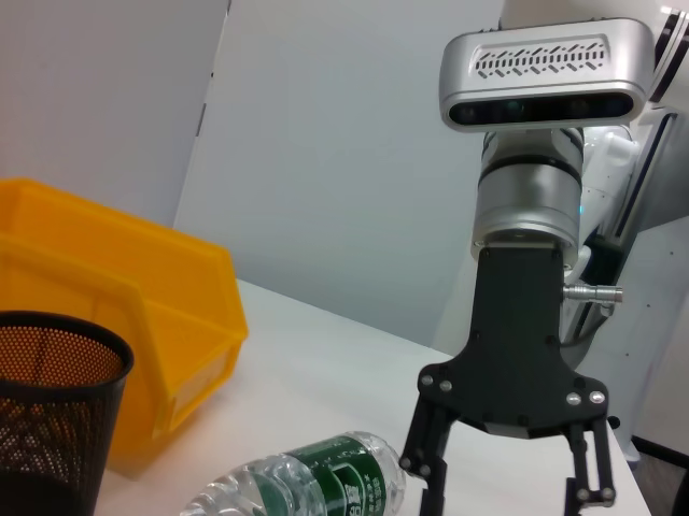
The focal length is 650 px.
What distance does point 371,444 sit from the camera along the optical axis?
41.4 centimetres

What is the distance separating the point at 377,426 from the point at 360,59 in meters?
0.478

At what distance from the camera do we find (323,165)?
0.874m

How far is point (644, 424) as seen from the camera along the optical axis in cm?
283.6

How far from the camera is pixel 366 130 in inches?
33.81

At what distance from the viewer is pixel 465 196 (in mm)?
878

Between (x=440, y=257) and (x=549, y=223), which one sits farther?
(x=440, y=257)

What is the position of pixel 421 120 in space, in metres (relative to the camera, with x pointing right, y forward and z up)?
(0.109, 0.852, 0.182)

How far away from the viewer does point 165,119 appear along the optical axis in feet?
2.538

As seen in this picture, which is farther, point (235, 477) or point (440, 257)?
point (440, 257)

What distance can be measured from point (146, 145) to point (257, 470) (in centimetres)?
50.1

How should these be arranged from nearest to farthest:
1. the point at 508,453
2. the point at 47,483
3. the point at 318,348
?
1. the point at 47,483
2. the point at 508,453
3. the point at 318,348

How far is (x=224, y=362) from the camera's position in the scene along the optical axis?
49.5 centimetres

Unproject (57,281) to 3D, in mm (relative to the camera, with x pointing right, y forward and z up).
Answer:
(-165, 391, -12)

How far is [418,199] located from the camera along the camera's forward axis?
2.886ft

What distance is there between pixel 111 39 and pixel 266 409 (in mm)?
368

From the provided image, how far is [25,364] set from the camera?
347mm

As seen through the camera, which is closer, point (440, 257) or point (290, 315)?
point (290, 315)

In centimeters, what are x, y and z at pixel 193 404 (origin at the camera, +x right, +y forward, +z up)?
(-9.7, 44.6, -9.8)

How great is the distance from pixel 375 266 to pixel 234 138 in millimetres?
257

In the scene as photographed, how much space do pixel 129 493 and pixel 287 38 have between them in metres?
0.613

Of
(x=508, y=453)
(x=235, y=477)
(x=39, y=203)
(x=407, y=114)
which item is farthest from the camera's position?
(x=407, y=114)

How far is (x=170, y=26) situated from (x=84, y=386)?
52.4 centimetres
